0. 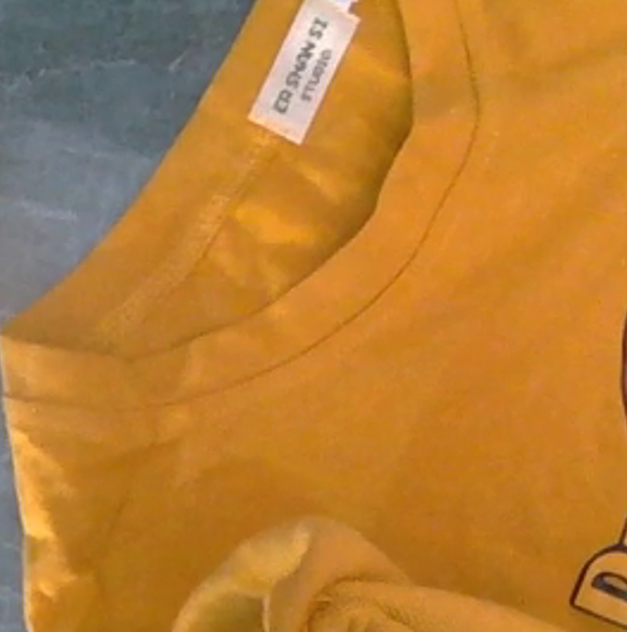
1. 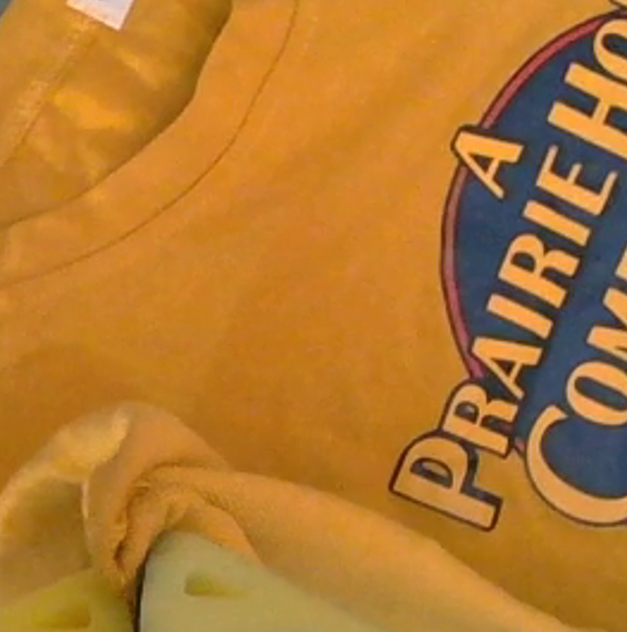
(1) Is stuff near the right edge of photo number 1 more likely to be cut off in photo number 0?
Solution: Yes.
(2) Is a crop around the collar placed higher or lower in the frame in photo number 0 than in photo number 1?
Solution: Lower.
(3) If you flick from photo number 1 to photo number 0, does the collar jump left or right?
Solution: Right.
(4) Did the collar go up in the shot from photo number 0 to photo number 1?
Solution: Yes.
